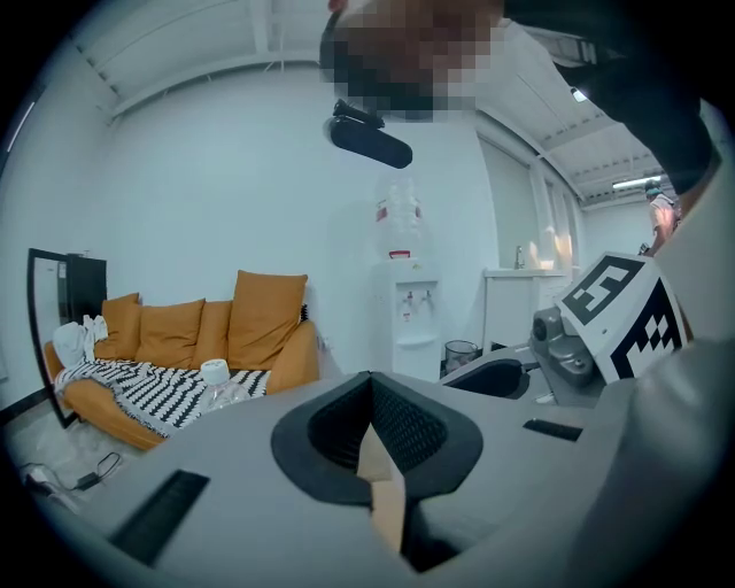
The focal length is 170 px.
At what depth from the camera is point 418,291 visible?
0.874 m

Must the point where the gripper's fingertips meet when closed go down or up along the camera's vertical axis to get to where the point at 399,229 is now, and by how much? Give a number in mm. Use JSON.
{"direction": "up", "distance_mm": 390}

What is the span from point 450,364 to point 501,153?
284.3cm

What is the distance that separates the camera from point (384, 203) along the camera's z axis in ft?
2.956

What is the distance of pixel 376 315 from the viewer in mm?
1035

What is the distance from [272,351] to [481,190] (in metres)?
2.123

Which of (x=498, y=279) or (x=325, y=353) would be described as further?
(x=498, y=279)

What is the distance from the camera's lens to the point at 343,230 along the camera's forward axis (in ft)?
3.533

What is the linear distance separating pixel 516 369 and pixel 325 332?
106.8 cm

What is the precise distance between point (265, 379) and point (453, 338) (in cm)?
134.1

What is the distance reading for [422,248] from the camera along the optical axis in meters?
0.954

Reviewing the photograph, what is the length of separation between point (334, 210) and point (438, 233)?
0.785m

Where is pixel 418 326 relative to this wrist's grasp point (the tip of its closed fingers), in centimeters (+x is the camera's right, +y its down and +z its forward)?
(26.5, 13.7, 80.0)

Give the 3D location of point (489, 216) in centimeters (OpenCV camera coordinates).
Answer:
(118.5, -73.6, 141.1)

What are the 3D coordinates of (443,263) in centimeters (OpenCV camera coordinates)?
(58.6, -21.9, 127.3)

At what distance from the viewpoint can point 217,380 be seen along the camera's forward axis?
148 millimetres

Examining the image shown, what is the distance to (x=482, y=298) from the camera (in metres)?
1.409

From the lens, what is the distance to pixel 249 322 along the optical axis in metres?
0.765

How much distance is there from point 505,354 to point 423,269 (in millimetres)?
773

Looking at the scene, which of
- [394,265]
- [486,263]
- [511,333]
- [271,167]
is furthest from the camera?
[486,263]

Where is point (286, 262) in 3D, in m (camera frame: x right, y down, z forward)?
(-0.503, -0.181, 0.999)

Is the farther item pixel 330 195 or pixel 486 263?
pixel 486 263

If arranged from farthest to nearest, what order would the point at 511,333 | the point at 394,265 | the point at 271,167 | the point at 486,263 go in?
1. the point at 486,263
2. the point at 511,333
3. the point at 271,167
4. the point at 394,265

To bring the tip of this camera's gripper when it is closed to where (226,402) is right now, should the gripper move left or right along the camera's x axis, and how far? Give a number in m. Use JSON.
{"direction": "left", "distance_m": 0.172}

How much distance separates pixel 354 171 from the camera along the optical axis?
106.8 cm

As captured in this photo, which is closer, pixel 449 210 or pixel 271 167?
pixel 271 167

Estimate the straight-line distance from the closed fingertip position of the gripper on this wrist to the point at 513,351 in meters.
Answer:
0.126
